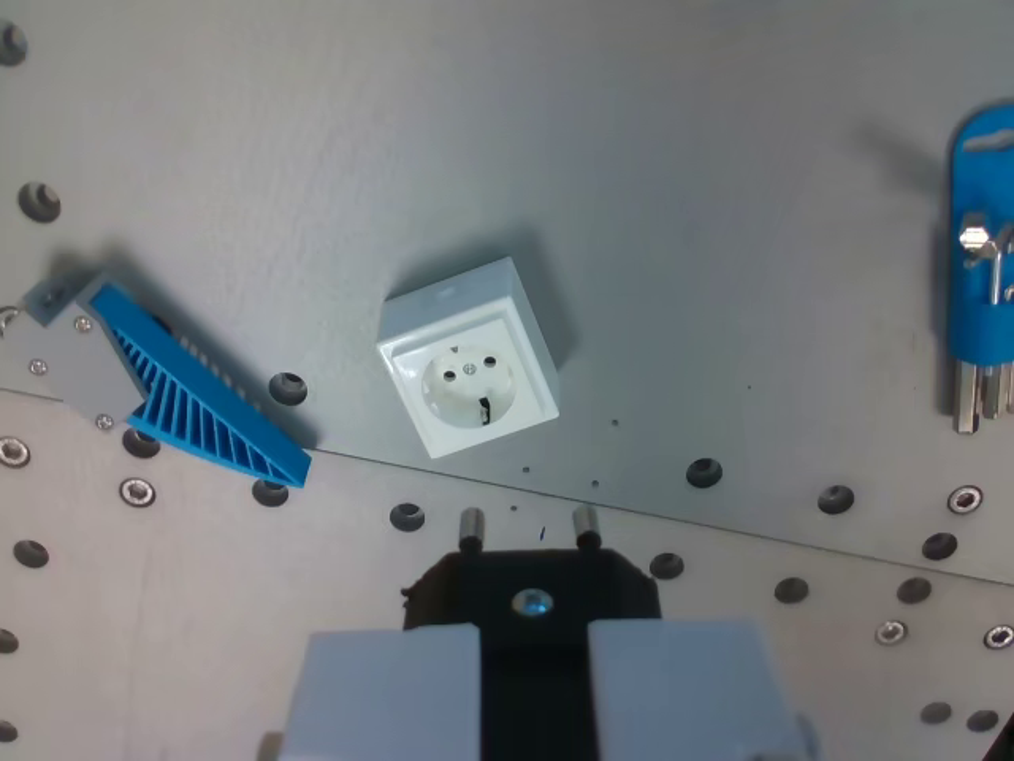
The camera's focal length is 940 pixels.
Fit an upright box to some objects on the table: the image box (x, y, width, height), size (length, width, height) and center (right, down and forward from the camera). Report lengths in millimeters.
1. white power socket: [377, 258, 182, 200], [65, 64, 50], [-15, -13, 422] mm
2. blue plastic bracket: [90, 282, 221, 205], [122, 37, 33], [-149, 10, 444] mm

